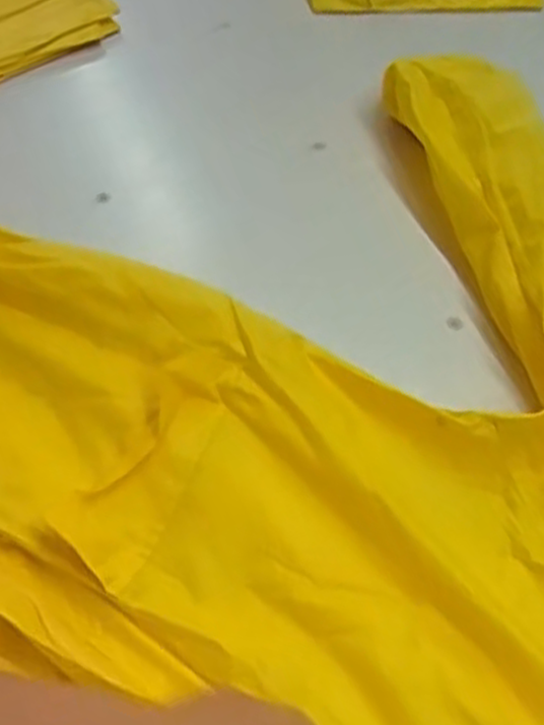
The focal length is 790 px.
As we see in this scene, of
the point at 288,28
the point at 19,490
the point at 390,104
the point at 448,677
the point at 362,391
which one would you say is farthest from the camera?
the point at 288,28

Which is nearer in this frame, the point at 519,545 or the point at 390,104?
the point at 519,545

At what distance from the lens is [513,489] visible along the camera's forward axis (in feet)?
1.762

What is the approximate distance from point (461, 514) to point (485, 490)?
25mm

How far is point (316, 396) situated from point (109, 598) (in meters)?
0.195

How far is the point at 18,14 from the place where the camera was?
0.843m

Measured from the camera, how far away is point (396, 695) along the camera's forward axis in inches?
18.08

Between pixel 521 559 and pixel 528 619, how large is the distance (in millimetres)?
38

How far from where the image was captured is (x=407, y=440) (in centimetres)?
55.0

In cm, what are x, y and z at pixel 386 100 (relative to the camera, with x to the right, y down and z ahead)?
(11.5, -26.4, 78.1)

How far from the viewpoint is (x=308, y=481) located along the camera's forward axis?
1.740 feet

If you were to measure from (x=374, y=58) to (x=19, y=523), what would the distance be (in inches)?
24.35

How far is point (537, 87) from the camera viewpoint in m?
0.943

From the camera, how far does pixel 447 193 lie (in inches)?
27.33

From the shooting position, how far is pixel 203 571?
1.631 feet

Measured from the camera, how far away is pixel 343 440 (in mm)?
553

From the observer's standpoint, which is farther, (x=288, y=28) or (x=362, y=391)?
(x=288, y=28)

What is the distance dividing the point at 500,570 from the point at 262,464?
0.527ft

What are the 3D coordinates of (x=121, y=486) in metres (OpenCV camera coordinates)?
(-0.099, 0.081, 0.527)

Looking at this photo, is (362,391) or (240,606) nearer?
(240,606)

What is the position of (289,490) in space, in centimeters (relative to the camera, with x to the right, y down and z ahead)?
(1.1, 8.2, 52.7)

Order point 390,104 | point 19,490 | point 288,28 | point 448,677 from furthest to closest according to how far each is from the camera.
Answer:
point 288,28, point 390,104, point 19,490, point 448,677

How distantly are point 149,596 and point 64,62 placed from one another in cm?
60.1
